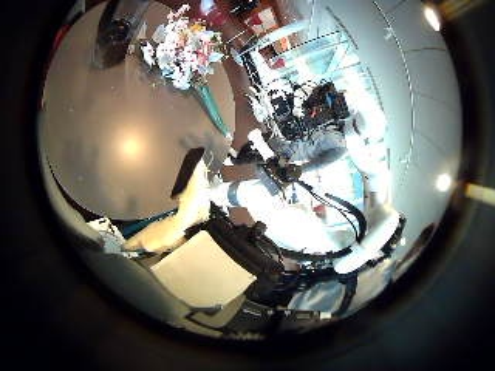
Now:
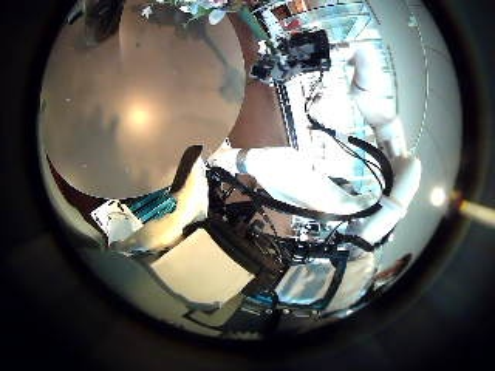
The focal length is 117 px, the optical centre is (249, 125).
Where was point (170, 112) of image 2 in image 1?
[165, 146]
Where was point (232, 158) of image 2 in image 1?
[224, 192]
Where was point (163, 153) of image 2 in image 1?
[155, 184]
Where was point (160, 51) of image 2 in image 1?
[159, 90]
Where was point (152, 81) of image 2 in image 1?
[150, 116]
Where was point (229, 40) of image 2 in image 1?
[220, 84]
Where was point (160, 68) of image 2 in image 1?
[158, 106]
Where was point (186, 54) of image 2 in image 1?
[181, 95]
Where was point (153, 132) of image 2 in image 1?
[148, 163]
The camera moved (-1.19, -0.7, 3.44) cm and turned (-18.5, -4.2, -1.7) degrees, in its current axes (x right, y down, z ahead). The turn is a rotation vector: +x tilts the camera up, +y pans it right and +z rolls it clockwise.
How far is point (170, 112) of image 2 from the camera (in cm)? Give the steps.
Match in image 1: (165, 146)
Lens distortion: too large to triangulate
Depth by eye ≈ 27.3 cm
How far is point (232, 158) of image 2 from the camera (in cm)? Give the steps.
Match in image 1: (224, 192)
Lens distortion: too large to triangulate
Depth by eye ≈ 39.5 cm
